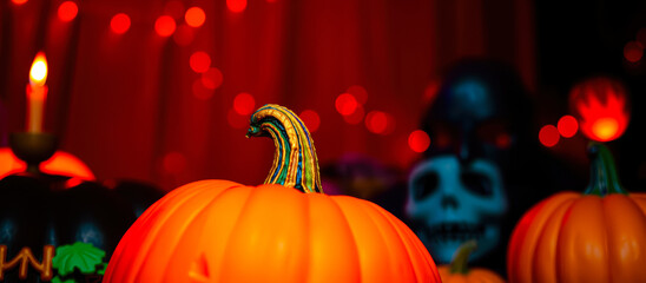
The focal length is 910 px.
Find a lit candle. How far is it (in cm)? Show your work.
Pixel: (37, 93)
Endpoints: (33, 131), (40, 52)
Apparent size = sqrt((40 - 33)^2 + (131 - 52)^2) = 79 px
Physical size: about 9.6 cm
Depth = focal length * physical size / apparent size = 910 * 9.6 / 79 = 110.6 cm
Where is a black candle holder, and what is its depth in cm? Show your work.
Pixel: (33, 147)
Endpoints: (10, 144), (54, 151)
Apparent size = sqrt((54 - 10)^2 + (151 - 144)^2) = 45 px
Physical size: about 5.3 cm
Depth = focal length * physical size / apparent size = 910 * 5.3 / 45 = 107.2 cm
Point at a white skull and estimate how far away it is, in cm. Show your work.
Pixel: (456, 204)
Endpoints: (436, 156), (476, 257)
Apparent size = sqrt((476 - 436)^2 + (257 - 156)^2) = 109 px
Physical size: about 17.4 cm
Depth = focal length * physical size / apparent size = 910 * 17.4 / 109 = 145.3 cm
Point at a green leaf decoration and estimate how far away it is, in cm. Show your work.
Pixel: (77, 258)
Endpoints: (52, 262), (104, 255)
Apparent size = sqrt((104 - 52)^2 + (262 - 255)^2) = 52 px
Physical size: about 5.5 cm
Depth = focal length * physical size / apparent size = 910 * 5.5 / 52 = 96.2 cm
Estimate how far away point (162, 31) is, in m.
1.842
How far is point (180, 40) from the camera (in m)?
1.866
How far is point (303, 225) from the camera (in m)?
0.809
